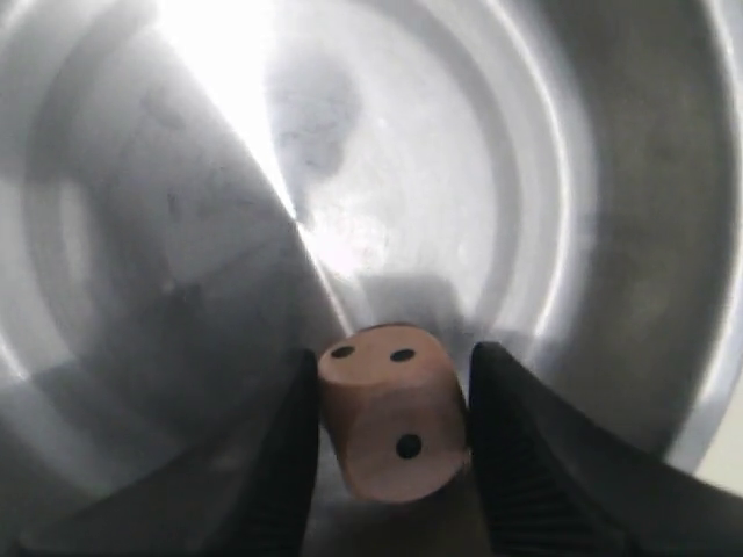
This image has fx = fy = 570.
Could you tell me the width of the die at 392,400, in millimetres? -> 28
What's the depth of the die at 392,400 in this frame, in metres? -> 0.115
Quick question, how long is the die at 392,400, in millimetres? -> 40
